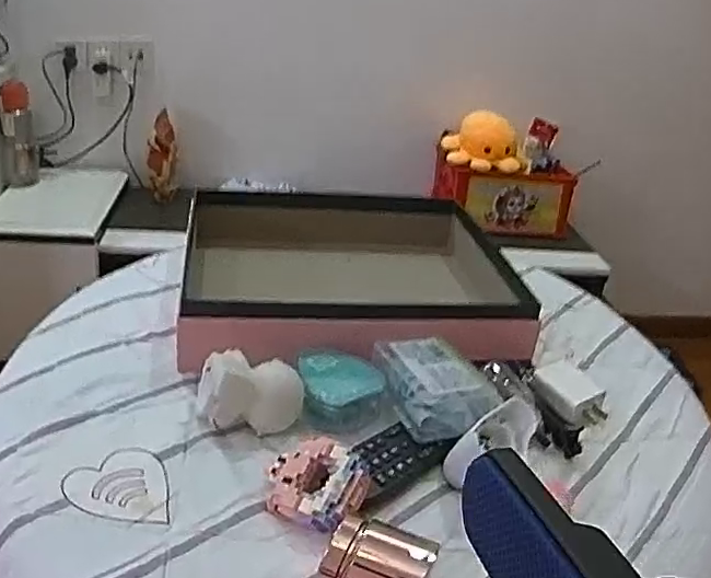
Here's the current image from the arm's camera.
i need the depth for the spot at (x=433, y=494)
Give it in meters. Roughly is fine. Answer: 0.41 meters.
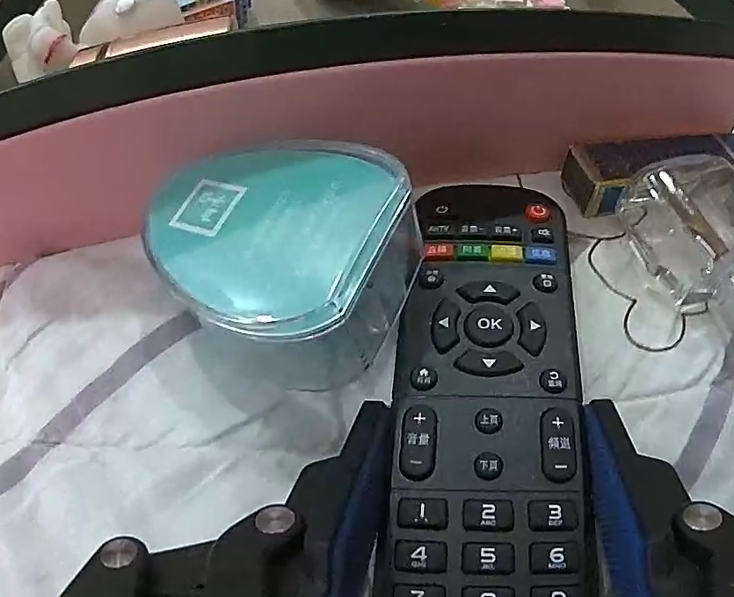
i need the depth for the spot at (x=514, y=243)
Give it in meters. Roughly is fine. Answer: 0.14 meters.
